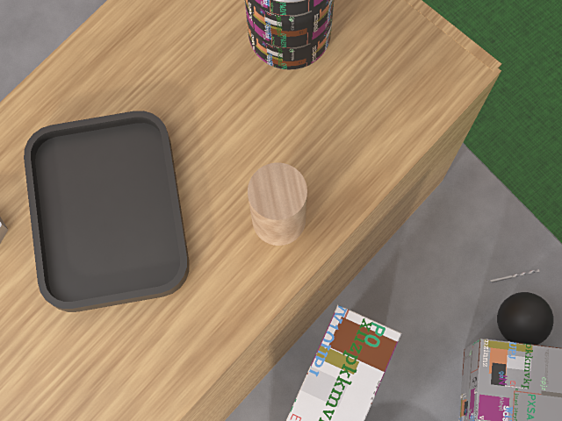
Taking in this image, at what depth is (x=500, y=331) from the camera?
0.97 meters

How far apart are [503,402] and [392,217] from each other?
205 millimetres

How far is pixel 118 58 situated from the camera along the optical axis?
75.2 centimetres

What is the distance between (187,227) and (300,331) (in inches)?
11.01

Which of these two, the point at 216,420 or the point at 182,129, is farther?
the point at 216,420

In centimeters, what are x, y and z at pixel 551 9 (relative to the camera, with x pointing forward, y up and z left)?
(200.1, 42.8, -57.5)

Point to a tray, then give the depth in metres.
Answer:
(105, 211), 0.716 metres

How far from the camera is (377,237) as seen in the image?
0.90 metres

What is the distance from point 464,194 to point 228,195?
39.6 centimetres

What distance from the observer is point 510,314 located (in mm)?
952

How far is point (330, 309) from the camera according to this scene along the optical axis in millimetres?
1005

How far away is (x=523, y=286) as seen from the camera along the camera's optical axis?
1.01 metres

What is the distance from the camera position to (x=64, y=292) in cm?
70.1

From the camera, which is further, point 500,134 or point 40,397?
point 500,134

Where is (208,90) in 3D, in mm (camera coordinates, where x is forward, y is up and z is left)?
(744, 95, 57)

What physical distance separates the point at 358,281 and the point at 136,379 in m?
0.38

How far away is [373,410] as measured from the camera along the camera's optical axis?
0.98 m
